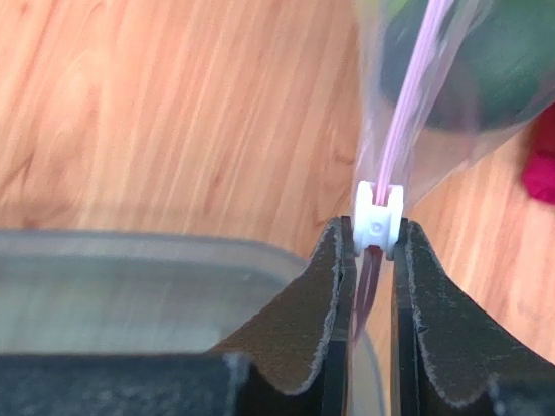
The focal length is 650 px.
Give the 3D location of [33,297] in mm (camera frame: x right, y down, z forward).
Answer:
(-145, 53, 428)

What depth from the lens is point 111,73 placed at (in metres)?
0.433

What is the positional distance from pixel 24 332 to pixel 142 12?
210 mm

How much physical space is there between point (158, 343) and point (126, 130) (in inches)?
5.21

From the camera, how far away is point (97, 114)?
43.2cm

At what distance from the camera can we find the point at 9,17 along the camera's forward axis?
1.493 feet

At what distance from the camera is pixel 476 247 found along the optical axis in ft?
1.200

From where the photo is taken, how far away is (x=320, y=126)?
0.396 m

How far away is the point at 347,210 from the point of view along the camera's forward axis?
1.264ft

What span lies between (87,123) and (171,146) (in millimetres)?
58

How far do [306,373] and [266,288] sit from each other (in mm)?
322

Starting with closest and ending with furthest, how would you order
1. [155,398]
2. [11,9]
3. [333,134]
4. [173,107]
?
1. [155,398]
2. [333,134]
3. [173,107]
4. [11,9]

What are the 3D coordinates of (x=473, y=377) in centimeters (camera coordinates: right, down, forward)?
(2.1, 1.8, 6.9)

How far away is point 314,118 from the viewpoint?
0.398m

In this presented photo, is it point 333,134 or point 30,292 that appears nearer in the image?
point 333,134

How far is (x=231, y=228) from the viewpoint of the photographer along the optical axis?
40.2 cm

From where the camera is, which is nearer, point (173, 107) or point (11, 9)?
point (173, 107)

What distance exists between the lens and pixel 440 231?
37.1 cm

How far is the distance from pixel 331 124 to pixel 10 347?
0.235m

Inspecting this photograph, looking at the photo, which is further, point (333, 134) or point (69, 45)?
point (69, 45)

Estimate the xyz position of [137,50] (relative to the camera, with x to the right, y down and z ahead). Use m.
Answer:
(-0.088, -0.102, 0.431)

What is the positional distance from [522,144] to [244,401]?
1.185 ft

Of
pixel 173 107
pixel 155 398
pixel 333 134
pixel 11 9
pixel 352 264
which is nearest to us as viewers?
pixel 155 398
